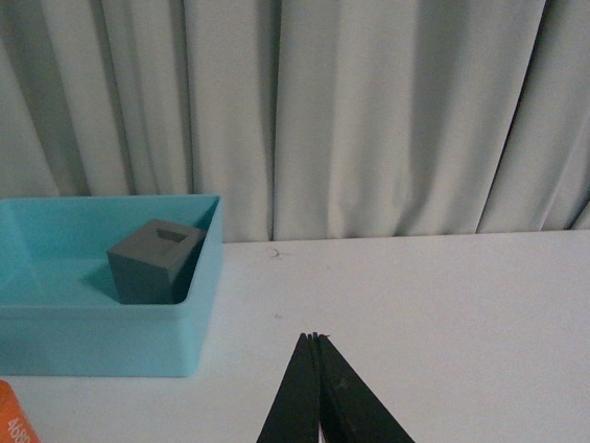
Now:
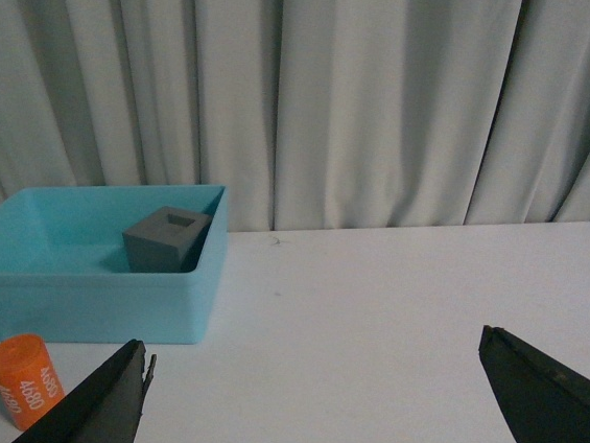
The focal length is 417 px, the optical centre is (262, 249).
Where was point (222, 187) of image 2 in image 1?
[217, 197]
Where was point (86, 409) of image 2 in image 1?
on the gripper
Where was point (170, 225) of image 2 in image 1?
[160, 241]
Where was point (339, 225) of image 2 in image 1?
[344, 234]
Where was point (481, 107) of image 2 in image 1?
[500, 108]
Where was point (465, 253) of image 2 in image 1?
[479, 266]
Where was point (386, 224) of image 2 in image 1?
[394, 233]
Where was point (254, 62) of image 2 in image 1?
[250, 60]
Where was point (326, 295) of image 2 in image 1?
[331, 316]
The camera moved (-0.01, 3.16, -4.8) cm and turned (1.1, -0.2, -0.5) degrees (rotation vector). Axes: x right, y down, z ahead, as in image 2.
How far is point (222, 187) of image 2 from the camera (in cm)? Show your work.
Same point in image 1: (217, 197)
Lens distortion: small
Without the rotation = (217, 197) rotated by (-1.1, 0.2, 0.5) degrees = (219, 205)
Shift in y = 205 − 187 = 18 px
Pixels from centre = 205 − 249 = -44 px
Depth = (focal length × move down − pixels from centre × move ahead) / shift = (417 × 3.16 − (-44) × (-4.8)) / 18 = (1317.72 − 211.2) / 18 = 1106.52 / 18 = 61.5 cm
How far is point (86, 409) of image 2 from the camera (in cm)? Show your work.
Same point in image 1: it moves with the camera, so can't triangulate
Depth by eye ≈ 7.4 cm
